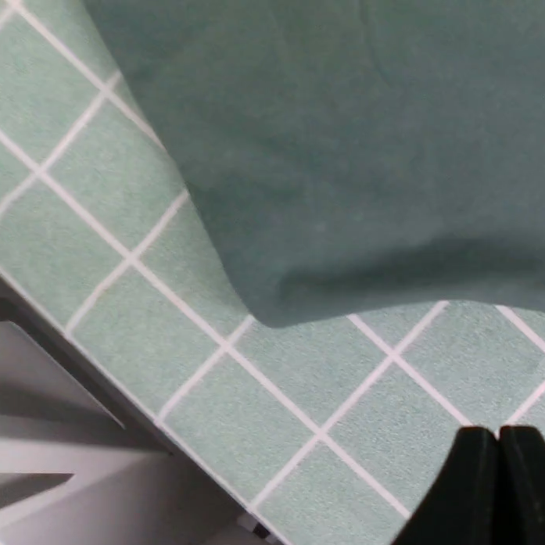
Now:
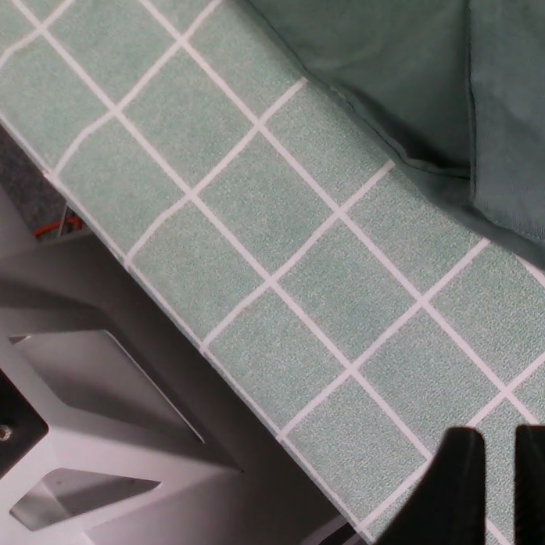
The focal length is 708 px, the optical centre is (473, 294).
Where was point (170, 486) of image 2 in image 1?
[85, 478]
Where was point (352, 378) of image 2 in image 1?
[226, 357]
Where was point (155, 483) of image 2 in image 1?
[68, 476]
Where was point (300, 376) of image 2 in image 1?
[171, 359]
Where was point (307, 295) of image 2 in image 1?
[172, 271]
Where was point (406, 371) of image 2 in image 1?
[284, 347]
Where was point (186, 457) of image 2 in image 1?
[101, 446]
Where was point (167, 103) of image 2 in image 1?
[6, 73]
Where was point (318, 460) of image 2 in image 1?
[197, 446]
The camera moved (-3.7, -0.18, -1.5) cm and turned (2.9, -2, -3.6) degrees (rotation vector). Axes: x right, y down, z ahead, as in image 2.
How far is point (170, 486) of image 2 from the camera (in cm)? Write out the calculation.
Match in image 1: (85, 478)
Lens distortion: small
With the camera's turn undone = (85, 478) rotated by (-2.9, 2, 3.6) degrees = (100, 489)
Shift in x = 100 - 170 = -70 px
Pixels from centre = 100 - 473 = -373 px
Depth = (focal length × move right - pixels from centre × move ahead) / shift = (708 × (-3.7) - (-373) × (-1.5)) / (-70) = (-2619.6 - 559.5) / (-70) = -3179.1 / (-70) = 45.4 cm
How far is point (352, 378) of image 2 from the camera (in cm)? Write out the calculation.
Match in image 1: (226, 357)
Lens distortion: small
With the camera's turn undone = (226, 357) rotated by (-2.9, 2, 3.6) degrees = (248, 378)
Shift in x = 248 - 352 = -104 px
Pixels from centre = 248 - 473 = -225 px
Depth = (focal length × move right - pixels from centre × move ahead) / shift = (708 × (-3.7) - (-225) × (-1.5)) / (-104) = (-2619.6 - 337.5) / (-104) = -2957.1 / (-104) = 28.4 cm
